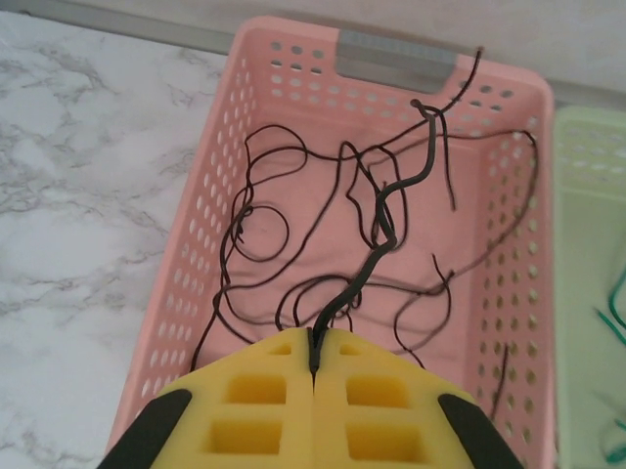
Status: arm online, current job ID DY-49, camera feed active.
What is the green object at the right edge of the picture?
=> A light green plastic basket
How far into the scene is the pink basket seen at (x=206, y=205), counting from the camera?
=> around 23.5 cm
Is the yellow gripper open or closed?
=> The gripper is closed, with its two fingers meeting in the middle.
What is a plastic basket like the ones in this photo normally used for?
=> It is normally used for storing and sorting small items.
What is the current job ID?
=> The current job ID is DY-49.
